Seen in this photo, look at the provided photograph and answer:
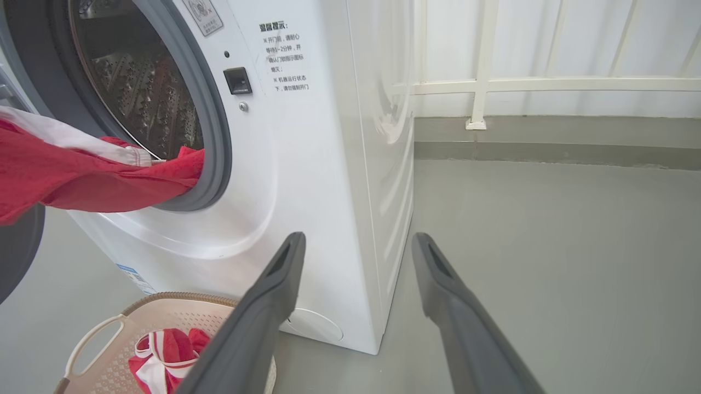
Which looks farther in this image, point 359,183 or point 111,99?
point 111,99

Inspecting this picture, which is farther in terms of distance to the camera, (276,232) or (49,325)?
(49,325)

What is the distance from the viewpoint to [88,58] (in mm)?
372

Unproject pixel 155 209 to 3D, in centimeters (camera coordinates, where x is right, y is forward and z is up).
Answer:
(-29.2, 40.1, -2.0)

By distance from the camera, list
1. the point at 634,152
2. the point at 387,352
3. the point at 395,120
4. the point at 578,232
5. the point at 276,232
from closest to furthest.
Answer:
the point at 276,232 → the point at 395,120 → the point at 387,352 → the point at 578,232 → the point at 634,152

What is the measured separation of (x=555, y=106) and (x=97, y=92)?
4.133ft

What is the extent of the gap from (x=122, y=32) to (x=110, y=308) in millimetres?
608

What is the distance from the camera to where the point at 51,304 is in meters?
0.657

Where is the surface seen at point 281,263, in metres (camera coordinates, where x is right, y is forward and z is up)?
(-0.021, 0.084, -0.021)

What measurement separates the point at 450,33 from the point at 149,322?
1076 millimetres

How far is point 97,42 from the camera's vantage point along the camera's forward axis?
38.2cm

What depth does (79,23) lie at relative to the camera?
1.130 ft

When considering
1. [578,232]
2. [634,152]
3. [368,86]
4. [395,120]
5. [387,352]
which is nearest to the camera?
[368,86]

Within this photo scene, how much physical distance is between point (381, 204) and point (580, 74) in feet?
3.013

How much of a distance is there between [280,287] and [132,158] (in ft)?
1.023

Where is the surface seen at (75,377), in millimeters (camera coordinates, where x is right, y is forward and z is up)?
(-392, 360, -260)

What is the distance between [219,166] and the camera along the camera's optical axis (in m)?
0.295

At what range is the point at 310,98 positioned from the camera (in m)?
0.199

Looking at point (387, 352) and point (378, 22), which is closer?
point (378, 22)

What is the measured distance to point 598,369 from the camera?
378mm

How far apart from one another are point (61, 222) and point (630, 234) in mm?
1796

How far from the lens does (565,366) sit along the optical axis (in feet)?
1.277

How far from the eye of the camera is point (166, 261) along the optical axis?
1.492 feet
